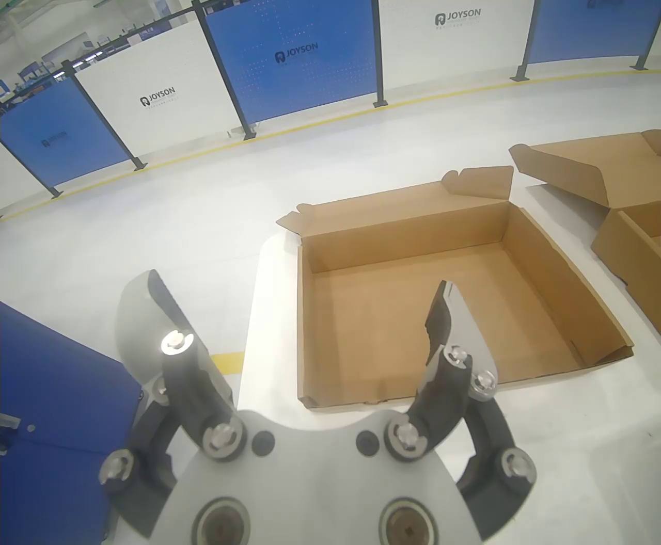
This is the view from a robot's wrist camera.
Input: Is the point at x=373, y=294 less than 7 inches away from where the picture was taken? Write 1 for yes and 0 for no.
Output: 0
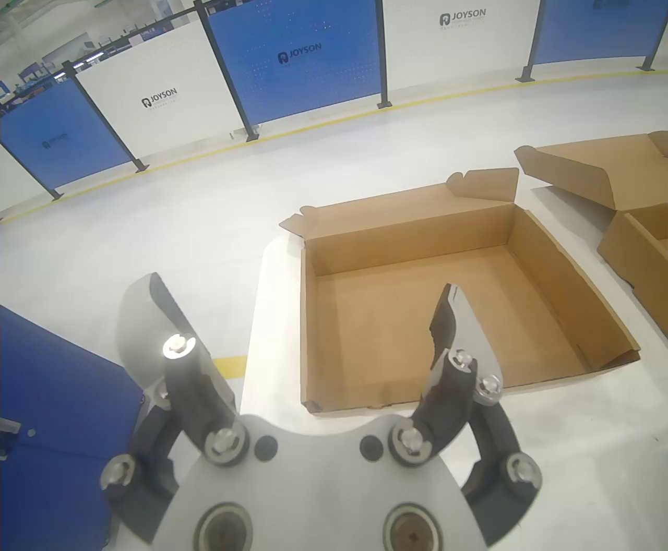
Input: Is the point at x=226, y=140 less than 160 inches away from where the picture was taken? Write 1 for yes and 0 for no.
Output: 1
